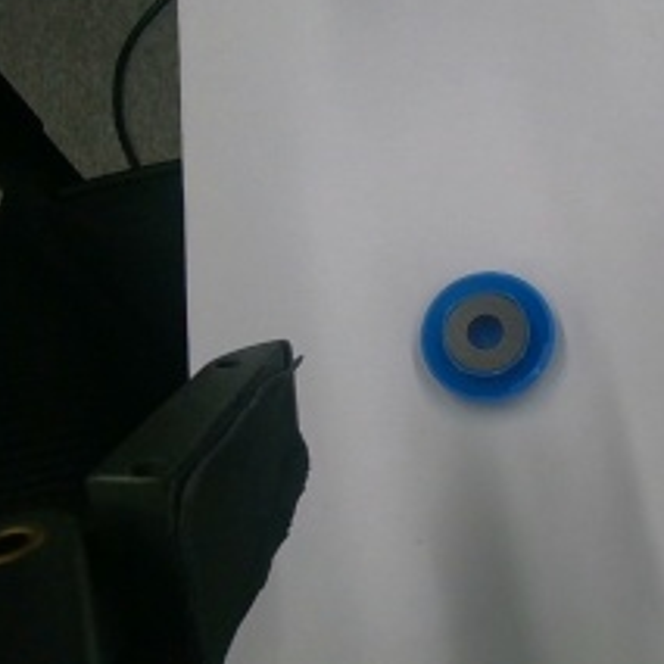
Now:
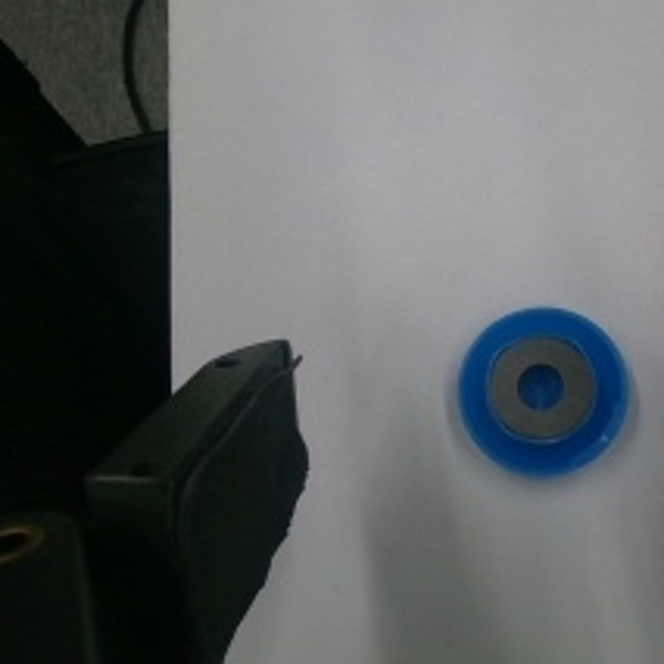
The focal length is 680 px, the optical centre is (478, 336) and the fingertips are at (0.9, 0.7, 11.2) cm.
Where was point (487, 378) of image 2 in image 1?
[444, 326]
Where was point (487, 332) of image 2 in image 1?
[444, 291]
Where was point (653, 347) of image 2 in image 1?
[575, 301]
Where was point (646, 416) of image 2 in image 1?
[571, 354]
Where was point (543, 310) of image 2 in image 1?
[488, 273]
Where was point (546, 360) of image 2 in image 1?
[490, 311]
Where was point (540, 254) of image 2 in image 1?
[485, 230]
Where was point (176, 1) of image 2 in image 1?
[183, 28]
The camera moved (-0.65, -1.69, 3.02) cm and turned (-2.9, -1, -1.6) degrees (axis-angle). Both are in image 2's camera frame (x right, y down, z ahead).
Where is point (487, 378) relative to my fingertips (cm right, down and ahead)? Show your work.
Match in image 1: (444, 326)
Lens distortion: small
Corrected for the turn = (444, 326) rotated by (2.9, 1, 1.6) degrees = (457, 291)
Disparity in y = 291 − 378 = -87 px
Pixels from centre = 291 − 336 = -45 px
Depth = (focal length × move down − pixels from centre × move ahead) / disparity = (680 × (-1.69) − (-45) × 3.02) / (-87) = (-1149.2 − (-135.9)) / (-87) = -1013.3 / (-87) = 11.6 cm
Right of the camera = (x − centre x) × depth / focal length = (487 − 478) × 11.6 / 680 = 0.2 cm
Down from the camera = (y − centre y) × depth / focal length = (378 − 336) × 11.6 / 680 = 0.7 cm
Offset = (right, down, depth) − fingertips = (0.2, 0.7, 11.6) − (0.9, 0.7, 11.2) = (-0.7, 0.0, 0.4) cm
Would the fingertips close on that exact spot? yes
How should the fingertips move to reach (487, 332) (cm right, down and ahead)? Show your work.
Match in image 1: (444, 291)
Lens distortion: small
Corrected for the turn = (444, 291) rotated by (2.9, 1, 1.6) degrees = (458, 256)
Disparity in y = 256 − 332 = -76 px
Pixels from centre = 256 − 336 = -80 px
Depth = (focal length × move down − pixels from centre × move ahead) / disparity = (680 × (-1.69) − (-80) × 3.02) / (-76) = (-1149.2 − (-241.6)) / (-76) = -907.6 / (-76) = 11.9 cm
Right of the camera = (x − centre x) × depth / focal length = (487 − 478) × 11.9 / 680 = 0.2 cm
Down from the camera = (y − centre y) × depth / focal length = (332 − 336) × 11.9 / 680 = -0.1 cm
Offset = (right, down, depth) − fingertips = (0.2, -0.1, 11.9) − (0.9, 0.7, 11.2) = (-0.7, -0.8, 0.7) cm
Would the fingertips close on that exact spot? maybe
